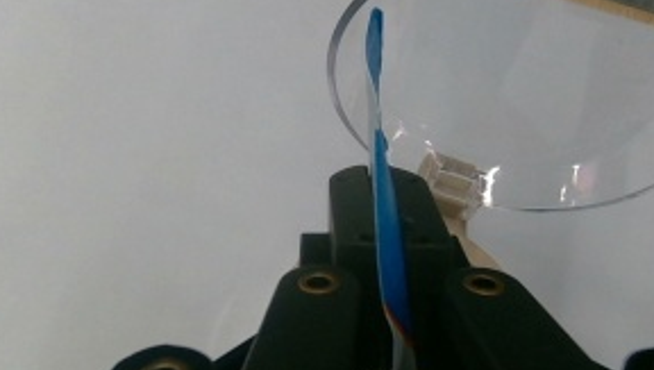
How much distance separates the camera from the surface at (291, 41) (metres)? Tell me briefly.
From the viewpoint of this photo, the surface at (291, 41) is 0.281 metres away.

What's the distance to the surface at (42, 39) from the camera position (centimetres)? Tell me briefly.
The distance from the camera to the surface at (42, 39) is 28.3 centimetres.

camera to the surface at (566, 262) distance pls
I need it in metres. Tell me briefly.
Seen from the camera, the surface at (566, 262) lies at a depth of 0.243 metres.

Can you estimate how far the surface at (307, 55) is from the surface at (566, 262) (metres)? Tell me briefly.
The real-world distance between the surface at (566, 262) and the surface at (307, 55) is approximately 0.175 metres.

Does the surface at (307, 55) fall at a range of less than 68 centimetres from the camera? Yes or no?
Yes.

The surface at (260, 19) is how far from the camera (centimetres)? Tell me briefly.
Looking through the camera, the surface at (260, 19) is about 28.5 centimetres away.

